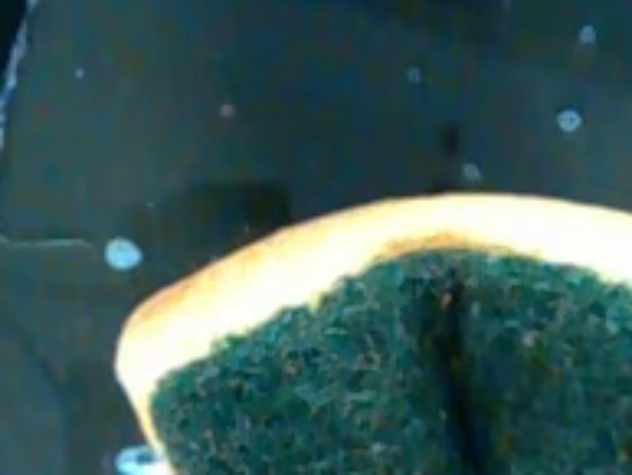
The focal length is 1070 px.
From the viewpoint of this photo, the green-faced sponge at <460, 424> is 82 millimetres away.
The spot at <171, 181> sits 201 millimetres from the camera.
In the comparison between the spot at <289, 280> and the spot at <597, 116>, the closer to the camera is the spot at <289, 280>.
Of the spot at <630, 18> and the spot at <309, 434>, the one sitting further away is the spot at <630, 18>.
The segment joining the spot at <574, 27> and the green-faced sponge at <460, 424> has a length of 145 millimetres.
As the crow flies, the spot at <289, 280> to the spot at <597, 116> is 139 millimetres.
The spot at <574, 27> is at a depth of 209 millimetres.
